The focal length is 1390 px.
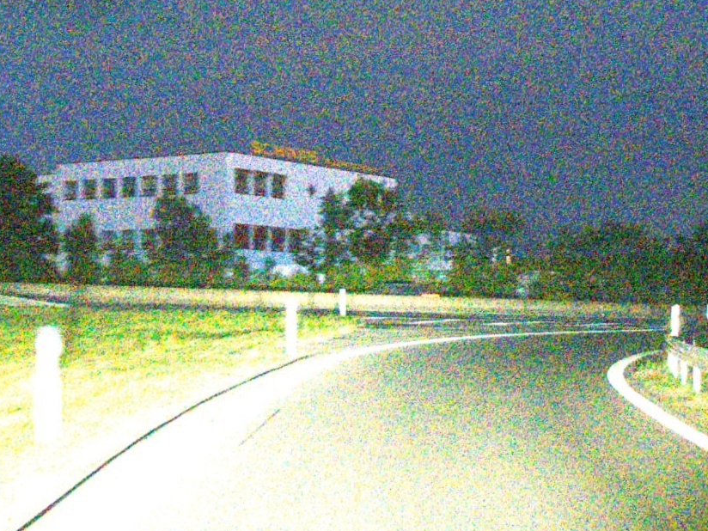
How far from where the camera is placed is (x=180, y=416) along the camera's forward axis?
49.6ft

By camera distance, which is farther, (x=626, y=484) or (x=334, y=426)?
(x=334, y=426)

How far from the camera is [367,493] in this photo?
32.7ft

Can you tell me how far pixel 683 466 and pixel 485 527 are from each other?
4.00 m

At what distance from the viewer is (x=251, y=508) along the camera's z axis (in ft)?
29.8

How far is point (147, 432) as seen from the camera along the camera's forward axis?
44.1ft

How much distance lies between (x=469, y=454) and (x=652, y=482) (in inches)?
76.2

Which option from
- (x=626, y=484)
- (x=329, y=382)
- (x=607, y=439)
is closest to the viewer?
(x=626, y=484)

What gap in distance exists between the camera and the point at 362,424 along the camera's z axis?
579 inches

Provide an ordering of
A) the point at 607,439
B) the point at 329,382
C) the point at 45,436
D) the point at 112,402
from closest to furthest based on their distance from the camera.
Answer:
the point at 45,436 < the point at 607,439 < the point at 112,402 < the point at 329,382

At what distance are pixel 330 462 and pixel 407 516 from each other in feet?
8.79

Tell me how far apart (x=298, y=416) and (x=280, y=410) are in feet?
1.78

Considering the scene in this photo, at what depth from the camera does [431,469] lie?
1138 centimetres

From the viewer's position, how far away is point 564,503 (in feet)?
31.9

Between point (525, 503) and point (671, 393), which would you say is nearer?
point (525, 503)

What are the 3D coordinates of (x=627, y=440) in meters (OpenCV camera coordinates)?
(2.81, 1.71, 14.24)

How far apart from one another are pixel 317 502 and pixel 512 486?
1882mm

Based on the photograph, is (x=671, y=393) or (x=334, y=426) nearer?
(x=334, y=426)

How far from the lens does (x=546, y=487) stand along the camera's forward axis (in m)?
10.5

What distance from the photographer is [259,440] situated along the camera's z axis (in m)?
12.8

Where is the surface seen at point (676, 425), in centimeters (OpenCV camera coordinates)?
(372, 177, 1599)

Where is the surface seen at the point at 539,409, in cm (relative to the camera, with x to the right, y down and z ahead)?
(234, 173, 1752)

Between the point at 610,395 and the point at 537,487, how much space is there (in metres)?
10.1
